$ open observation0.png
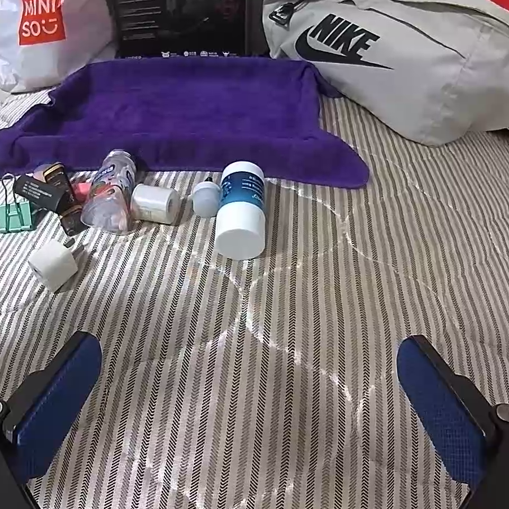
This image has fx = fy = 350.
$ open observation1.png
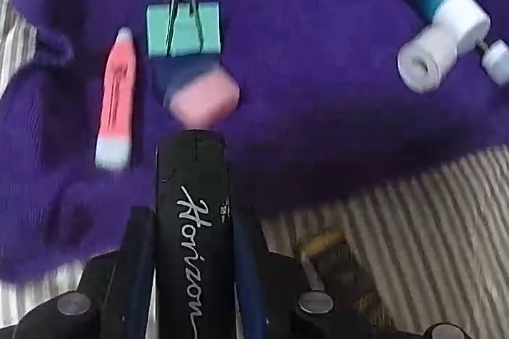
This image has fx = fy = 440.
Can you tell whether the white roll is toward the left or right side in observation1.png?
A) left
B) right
B)
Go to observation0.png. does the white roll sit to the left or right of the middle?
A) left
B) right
A)
